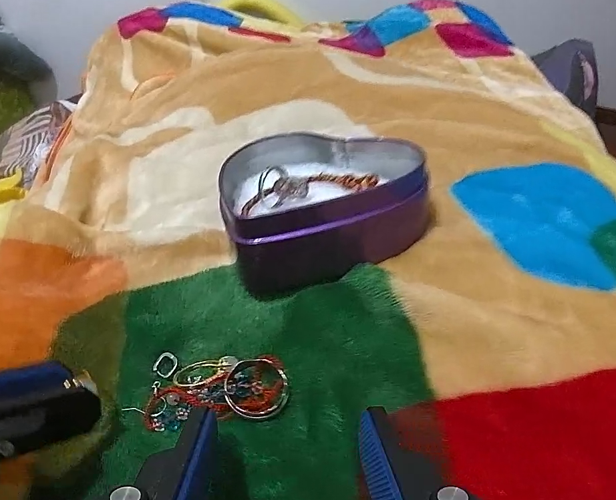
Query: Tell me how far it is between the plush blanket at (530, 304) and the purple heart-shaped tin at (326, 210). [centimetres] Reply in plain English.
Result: The plush blanket at (530, 304) and the purple heart-shaped tin at (326, 210) sit about 8.6 cm from each other.
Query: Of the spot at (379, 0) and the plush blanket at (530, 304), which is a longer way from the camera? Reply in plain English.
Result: Comparing the plush blanket at (530, 304) and the spot at (379, 0), the more distant object is the spot at (379, 0).
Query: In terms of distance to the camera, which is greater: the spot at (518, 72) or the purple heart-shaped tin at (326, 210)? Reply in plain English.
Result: Comparing the spot at (518, 72) with the purple heart-shaped tin at (326, 210), the object at greater depth is the spot at (518, 72).
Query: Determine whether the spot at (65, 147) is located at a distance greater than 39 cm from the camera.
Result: Yes
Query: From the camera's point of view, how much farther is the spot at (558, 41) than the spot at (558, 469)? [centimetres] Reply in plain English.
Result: How much farther the spot at (558, 41) is than the spot at (558, 469) from the camera: 112.0 cm.
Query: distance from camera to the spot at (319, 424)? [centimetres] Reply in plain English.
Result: In this image, the depth of the spot at (319, 424) is roughly 12.3 cm.
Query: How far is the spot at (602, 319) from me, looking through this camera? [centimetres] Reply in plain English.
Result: Seen from the camera, the spot at (602, 319) lies at a depth of 12.9 cm.
